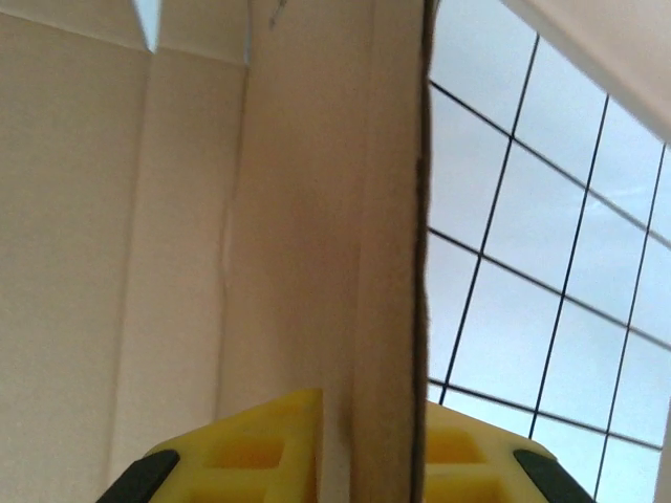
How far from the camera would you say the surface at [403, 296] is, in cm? About 6.3cm
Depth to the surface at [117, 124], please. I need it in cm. About 21.0cm
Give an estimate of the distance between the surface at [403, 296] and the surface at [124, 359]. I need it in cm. About 19.3cm
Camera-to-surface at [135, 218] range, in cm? About 21.3cm
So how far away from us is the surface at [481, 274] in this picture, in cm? About 31.3cm
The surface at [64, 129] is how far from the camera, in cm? About 20.0cm
